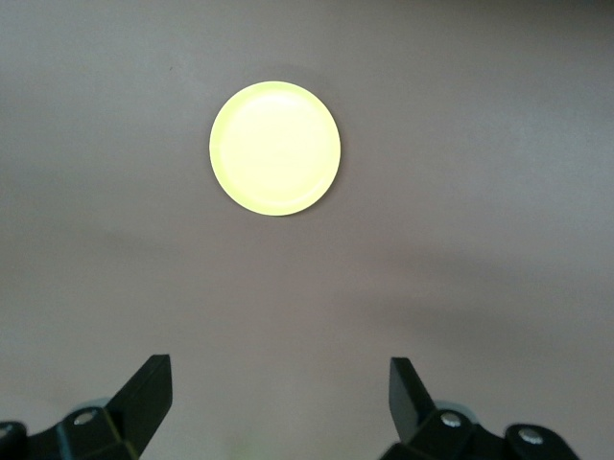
Input: How broad is the yellow plate at pixel [273, 143]? (in millimetres)
Output: 186
